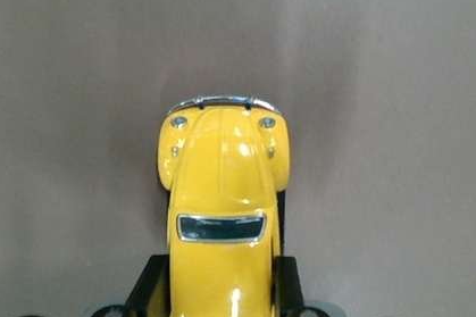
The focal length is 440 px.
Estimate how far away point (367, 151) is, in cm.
17.1
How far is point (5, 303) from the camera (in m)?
0.173
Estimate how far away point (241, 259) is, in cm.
14.1
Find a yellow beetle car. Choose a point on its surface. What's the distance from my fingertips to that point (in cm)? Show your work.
Where the fingertips would meet: pixel (224, 282), depth ≈ 16.4 cm
Yellow beetle car: pixel (224, 143), depth ≈ 14.3 cm
Forward = object depth - fingertip depth = 14.3 - 16.4 = -2.1 cm
Right of the fingertips ≈ 0.1 cm
Down from the fingertips ≈ -5.3 cm
Straight-line distance = sqrt(forward^2 + right^2 + down^2) = sqrt((-2.1)^2 + 0.1^2 + (-5.3)^2) = 5.7 cm
